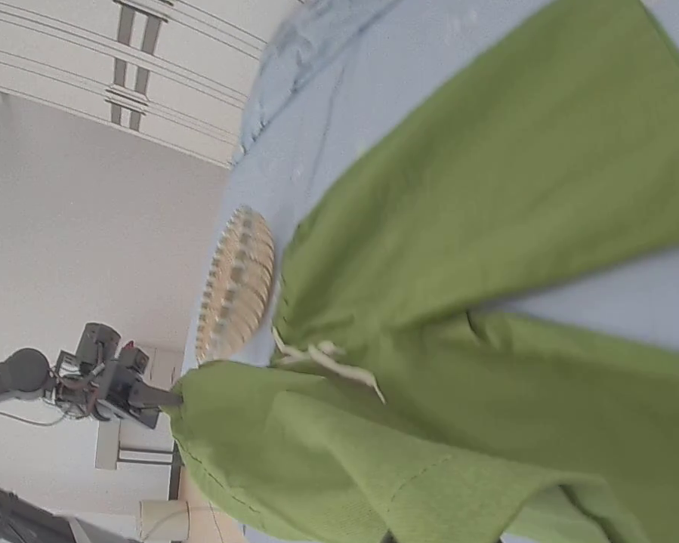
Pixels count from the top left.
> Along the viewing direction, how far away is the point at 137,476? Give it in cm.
308.1 cm
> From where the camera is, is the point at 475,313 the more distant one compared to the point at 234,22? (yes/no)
No
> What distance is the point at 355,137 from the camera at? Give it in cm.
54.7 cm
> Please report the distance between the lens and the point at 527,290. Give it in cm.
22.5 cm
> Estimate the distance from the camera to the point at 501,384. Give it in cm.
20.5 cm
